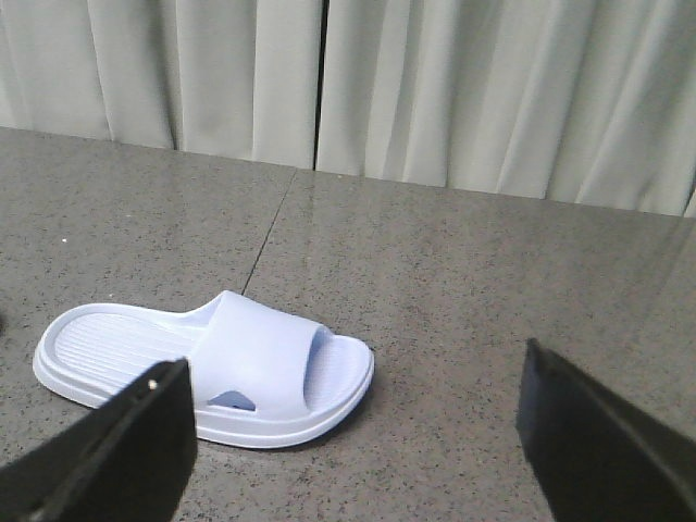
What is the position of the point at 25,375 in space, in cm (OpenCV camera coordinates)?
(-23.2, 9.3, 39.4)

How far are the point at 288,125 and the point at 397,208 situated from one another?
0.189m

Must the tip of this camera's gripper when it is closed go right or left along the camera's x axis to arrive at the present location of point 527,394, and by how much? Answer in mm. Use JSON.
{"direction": "right", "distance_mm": 35}

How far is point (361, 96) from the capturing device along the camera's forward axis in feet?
2.306

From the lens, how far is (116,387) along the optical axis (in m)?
0.363

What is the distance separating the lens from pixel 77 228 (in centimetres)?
56.7

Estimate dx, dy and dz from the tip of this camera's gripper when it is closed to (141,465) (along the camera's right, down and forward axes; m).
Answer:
(-0.037, 0.005, -0.025)

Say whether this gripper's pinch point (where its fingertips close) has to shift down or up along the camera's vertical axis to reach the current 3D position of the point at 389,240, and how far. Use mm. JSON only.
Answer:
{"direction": "up", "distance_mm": 41}

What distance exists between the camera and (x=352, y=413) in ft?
1.288

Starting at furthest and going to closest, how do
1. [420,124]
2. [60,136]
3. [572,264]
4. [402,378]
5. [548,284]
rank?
1. [60,136]
2. [420,124]
3. [572,264]
4. [548,284]
5. [402,378]

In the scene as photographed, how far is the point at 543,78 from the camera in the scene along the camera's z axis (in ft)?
2.180

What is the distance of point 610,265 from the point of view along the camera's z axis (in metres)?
0.616

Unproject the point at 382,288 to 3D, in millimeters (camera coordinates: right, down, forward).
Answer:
(37, 40, 530)

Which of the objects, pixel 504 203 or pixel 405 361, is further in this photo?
pixel 504 203

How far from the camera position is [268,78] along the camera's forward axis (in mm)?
696

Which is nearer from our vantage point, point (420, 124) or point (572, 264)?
point (572, 264)

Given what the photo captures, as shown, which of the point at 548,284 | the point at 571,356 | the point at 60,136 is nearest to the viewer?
the point at 571,356

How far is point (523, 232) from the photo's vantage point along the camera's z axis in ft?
2.185

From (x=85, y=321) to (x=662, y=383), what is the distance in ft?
1.537

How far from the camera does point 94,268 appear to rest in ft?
1.681

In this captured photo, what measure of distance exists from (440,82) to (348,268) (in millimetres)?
281

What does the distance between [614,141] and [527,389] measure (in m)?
0.691

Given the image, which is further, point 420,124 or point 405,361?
point 420,124

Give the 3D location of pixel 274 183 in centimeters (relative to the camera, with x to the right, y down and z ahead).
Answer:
(-9.3, -8.7, 71.2)

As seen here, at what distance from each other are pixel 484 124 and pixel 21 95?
634mm

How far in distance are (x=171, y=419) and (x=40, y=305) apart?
16.65 inches

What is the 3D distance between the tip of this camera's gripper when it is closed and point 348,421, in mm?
285
